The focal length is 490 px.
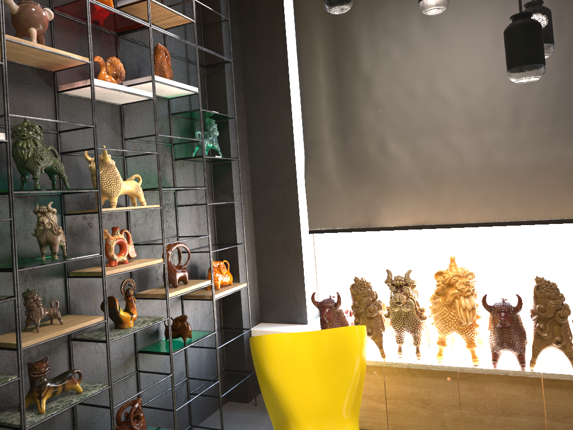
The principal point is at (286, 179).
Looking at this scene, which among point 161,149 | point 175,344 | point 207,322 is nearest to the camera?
point 175,344

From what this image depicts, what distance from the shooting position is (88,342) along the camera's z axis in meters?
2.77

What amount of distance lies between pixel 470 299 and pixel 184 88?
2261 mm

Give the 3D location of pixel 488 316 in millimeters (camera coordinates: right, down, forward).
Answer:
(1527, 1036, 3746)

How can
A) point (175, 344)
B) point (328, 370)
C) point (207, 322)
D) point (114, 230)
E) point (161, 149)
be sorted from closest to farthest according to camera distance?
point (328, 370), point (114, 230), point (175, 344), point (161, 149), point (207, 322)

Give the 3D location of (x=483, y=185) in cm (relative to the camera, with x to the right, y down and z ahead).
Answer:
(139, 5, 350)

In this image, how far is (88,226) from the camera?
2.84 m

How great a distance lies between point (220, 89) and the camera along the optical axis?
4.06 metres

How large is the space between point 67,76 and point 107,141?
1.45 ft

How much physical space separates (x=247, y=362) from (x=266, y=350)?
4.92 ft

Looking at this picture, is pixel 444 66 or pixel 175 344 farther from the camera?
pixel 444 66

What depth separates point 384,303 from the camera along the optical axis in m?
3.55

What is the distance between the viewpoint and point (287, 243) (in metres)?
4.13

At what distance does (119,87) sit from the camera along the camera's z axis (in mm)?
2791

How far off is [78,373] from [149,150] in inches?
58.0

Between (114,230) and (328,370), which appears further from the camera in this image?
(114,230)

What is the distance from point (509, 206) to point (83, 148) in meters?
2.81

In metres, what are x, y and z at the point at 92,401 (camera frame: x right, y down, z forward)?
(-1.09, 1.24, 2.76)

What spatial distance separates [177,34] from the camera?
3.78m

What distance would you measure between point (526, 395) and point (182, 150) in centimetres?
275

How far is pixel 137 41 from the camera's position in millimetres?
3351

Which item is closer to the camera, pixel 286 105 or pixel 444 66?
pixel 444 66

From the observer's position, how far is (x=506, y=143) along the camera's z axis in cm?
344
